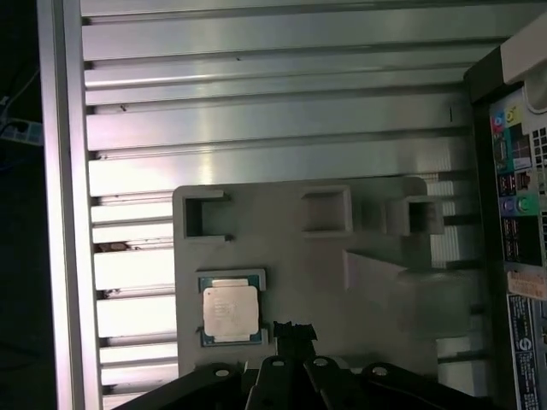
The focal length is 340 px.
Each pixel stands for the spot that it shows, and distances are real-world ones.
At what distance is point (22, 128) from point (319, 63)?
115.3 centimetres

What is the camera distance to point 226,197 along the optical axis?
269 mm

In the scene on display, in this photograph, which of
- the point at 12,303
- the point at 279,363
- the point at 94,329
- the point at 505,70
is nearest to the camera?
the point at 279,363

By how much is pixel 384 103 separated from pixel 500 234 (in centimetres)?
14.7

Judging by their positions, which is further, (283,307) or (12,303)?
(12,303)

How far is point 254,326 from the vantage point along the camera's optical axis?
266mm

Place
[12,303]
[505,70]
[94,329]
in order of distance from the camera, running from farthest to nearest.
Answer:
[12,303], [94,329], [505,70]

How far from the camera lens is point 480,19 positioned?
0.996 ft

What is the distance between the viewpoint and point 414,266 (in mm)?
288

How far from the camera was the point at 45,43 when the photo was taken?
28.8 centimetres

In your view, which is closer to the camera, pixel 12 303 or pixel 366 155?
pixel 366 155

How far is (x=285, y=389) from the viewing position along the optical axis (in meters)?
0.096

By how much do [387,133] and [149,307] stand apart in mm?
255

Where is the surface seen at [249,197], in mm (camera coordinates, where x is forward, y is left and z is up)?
(285, 20, 10)

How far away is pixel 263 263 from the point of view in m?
0.283

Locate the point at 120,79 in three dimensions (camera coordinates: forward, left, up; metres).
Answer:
(0.292, 0.133, 0.113)

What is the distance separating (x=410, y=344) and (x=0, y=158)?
1.302 meters

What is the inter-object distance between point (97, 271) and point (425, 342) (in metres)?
0.286

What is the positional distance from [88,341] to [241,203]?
0.568ft

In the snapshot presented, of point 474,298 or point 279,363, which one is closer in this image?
point 279,363

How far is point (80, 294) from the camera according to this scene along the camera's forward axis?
283 mm

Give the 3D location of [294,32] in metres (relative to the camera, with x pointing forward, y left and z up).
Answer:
(0.298, -0.019, 0.157)

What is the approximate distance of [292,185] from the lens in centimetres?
28.6
